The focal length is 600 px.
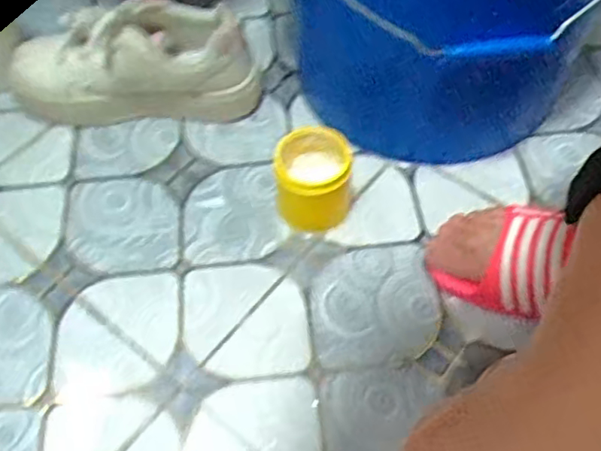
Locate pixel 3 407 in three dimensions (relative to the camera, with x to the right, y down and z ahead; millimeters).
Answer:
(-233, 142, 458)

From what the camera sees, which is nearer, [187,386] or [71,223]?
[187,386]

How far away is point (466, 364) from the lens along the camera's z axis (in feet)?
1.510

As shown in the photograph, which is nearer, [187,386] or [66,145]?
[187,386]

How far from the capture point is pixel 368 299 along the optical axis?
499mm

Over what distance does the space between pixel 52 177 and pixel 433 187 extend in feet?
1.190

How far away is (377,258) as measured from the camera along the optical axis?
20.47 inches

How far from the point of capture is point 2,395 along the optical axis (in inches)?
18.18

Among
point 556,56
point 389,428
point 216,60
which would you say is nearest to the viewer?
point 389,428

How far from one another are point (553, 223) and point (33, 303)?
1.413 feet

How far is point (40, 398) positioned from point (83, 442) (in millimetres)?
54

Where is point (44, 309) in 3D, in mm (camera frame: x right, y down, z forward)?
(-217, 71, 499)

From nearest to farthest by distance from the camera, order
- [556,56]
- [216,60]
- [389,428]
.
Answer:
[389,428]
[556,56]
[216,60]

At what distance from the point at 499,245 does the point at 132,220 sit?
323 mm

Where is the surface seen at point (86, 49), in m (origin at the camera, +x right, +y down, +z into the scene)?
(-0.195, -0.160, 0.541)

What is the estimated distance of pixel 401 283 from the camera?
505mm

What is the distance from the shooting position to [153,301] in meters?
0.495

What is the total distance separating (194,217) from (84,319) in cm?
13.0

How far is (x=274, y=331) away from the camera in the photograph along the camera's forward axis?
0.484 m

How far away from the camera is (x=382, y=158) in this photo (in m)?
0.573

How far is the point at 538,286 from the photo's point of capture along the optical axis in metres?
0.469

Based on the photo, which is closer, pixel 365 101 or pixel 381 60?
pixel 381 60

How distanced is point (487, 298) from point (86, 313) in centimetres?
33.1
